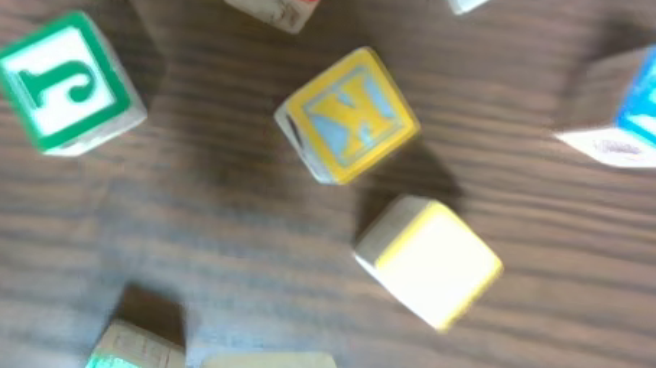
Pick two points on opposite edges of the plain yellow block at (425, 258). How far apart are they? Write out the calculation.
True size ≈ 3.2 cm
Opposite edges: (391, 293), (463, 222)
Size in pixels = √((463 - 391)² + (293 - 222)²) = 101 px
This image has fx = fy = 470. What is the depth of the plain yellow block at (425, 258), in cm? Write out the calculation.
Distance from the camera = focal length · true size / size in pixels = 470 · 3.2 / 101 = 14.9 cm
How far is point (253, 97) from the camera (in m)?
0.165
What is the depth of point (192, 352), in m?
0.176
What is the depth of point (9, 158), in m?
0.159
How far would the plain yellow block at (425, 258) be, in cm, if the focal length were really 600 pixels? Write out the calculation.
Distance from the camera = focal length · true size / size in pixels = 600 · 3.2 / 101 = 19.0 cm
